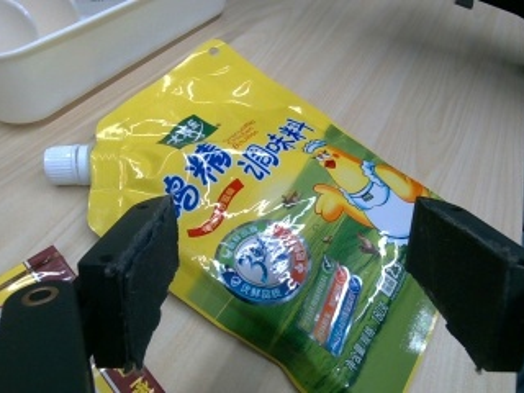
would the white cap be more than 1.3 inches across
No

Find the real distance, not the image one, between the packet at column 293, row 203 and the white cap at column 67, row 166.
4.5 inches

